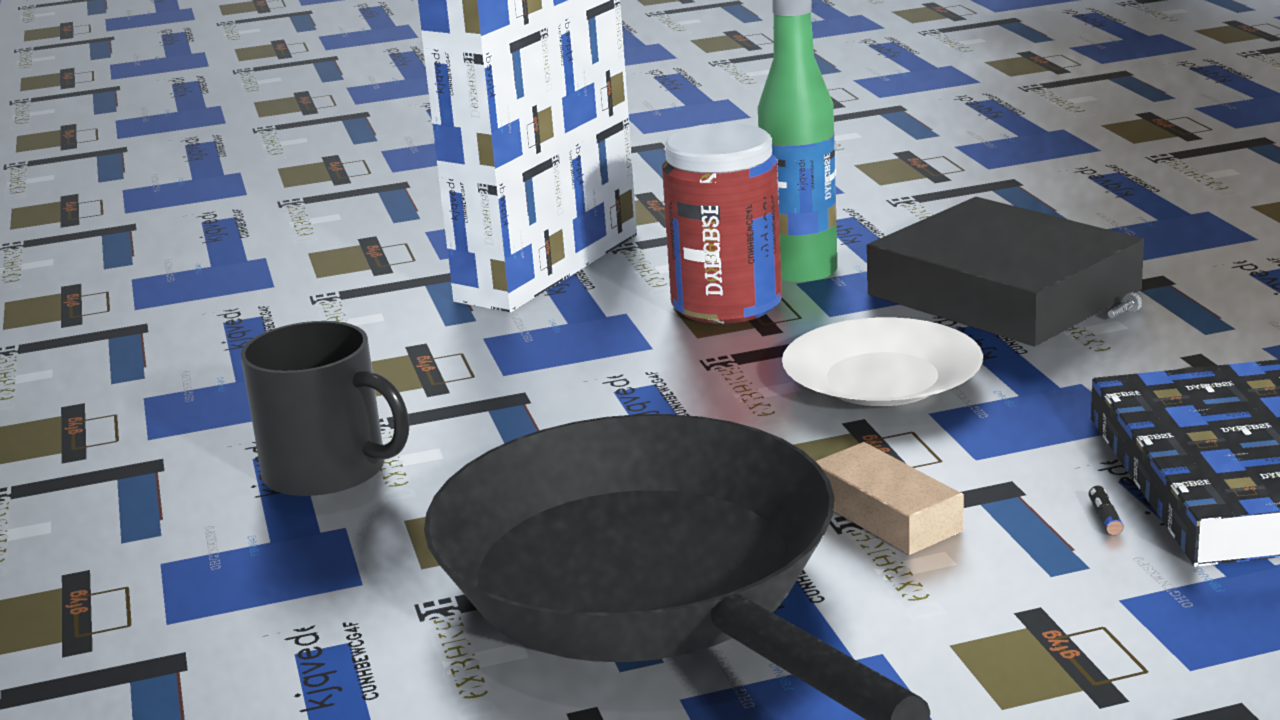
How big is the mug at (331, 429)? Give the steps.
Physical span: about 12.1 cm
Edges: (313, 321), (342, 490)
Span in the image = sqrt((342 - 313)^2 + (490 - 321)^2) = 171 px
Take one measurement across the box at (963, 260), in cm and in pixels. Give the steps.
Physical span: about 19.1 cm
Edges: (877, 239), (1121, 300)
Span in the image = sqrt((1121 - 877)^2 + (300 - 239)^2) = 252 px
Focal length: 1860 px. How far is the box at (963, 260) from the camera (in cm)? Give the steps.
Distance = focal length * physical span / span in the image = 1860 * 19.1 / 252 = 141.0 cm
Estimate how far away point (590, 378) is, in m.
1.36
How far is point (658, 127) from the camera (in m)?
1.90
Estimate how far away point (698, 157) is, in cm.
137.7
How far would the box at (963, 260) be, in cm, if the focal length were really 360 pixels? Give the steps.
Distance = focal length * physical span / span in the image = 360 * 19.1 / 252 = 27.3 cm
